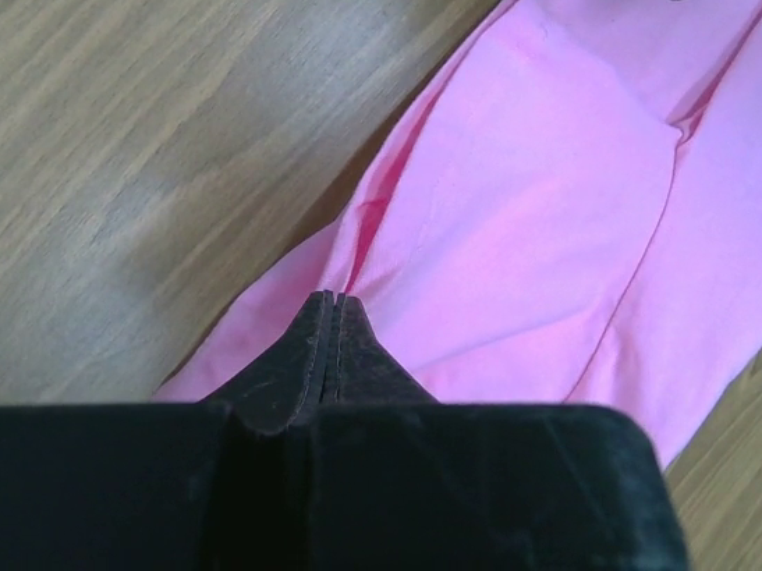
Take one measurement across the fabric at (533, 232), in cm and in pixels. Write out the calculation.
Real size: about 18.4 cm
Endpoints: (402, 117), (719, 394)
Size in pixels = sqrt((719 - 402)^2 + (394 - 117)^2) = 421 px
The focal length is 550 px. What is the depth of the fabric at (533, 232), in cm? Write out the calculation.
Depth = focal length * real size / size in pixels = 550 * 18.4 / 421 = 24.0 cm
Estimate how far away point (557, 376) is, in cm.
24.0
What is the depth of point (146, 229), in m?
0.204
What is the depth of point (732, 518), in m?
0.294
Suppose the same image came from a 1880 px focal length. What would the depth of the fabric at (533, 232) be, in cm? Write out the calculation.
Depth = focal length * real size / size in pixels = 1880 * 18.4 / 421 = 82.2 cm
